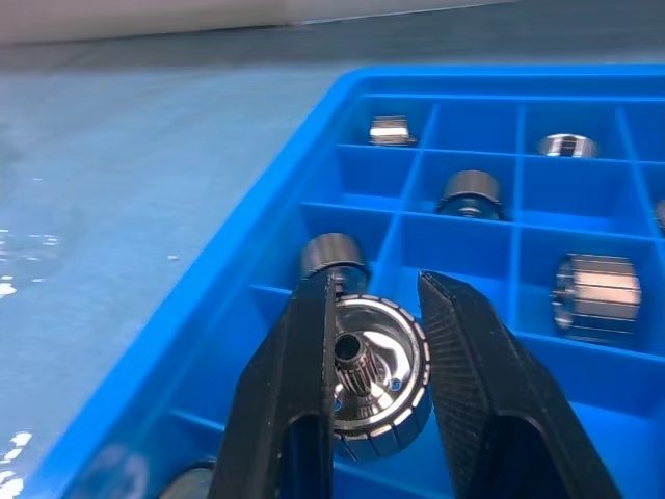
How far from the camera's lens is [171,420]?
0.134 meters

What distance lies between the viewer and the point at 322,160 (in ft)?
0.737

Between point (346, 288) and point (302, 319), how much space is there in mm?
105

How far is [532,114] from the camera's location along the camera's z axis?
23.2 cm

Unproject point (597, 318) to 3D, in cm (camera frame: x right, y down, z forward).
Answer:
(10.0, 2.5, 15.4)

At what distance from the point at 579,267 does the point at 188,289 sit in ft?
0.491

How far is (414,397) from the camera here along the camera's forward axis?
0.099m

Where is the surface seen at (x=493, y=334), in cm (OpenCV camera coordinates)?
(2.7, 1.4, 7.1)

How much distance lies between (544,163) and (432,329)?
6.02 inches

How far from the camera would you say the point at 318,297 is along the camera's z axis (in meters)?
0.082

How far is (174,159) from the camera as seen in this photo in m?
0.355

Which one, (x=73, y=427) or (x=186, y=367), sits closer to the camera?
(x=73, y=427)

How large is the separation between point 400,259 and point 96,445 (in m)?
0.139

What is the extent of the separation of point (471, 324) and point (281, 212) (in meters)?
0.131

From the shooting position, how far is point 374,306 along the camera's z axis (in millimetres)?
117

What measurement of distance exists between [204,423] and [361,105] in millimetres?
209

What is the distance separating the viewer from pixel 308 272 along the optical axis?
185mm

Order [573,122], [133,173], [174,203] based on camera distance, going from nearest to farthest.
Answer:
[573,122], [174,203], [133,173]

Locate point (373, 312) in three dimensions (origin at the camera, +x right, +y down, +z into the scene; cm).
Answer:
(1.1, 1.7, 11.6)

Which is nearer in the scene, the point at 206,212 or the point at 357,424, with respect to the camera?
the point at 357,424

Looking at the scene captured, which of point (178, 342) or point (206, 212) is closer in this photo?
point (178, 342)

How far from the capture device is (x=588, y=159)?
0.195 m

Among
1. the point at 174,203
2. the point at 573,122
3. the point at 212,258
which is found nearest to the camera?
the point at 212,258
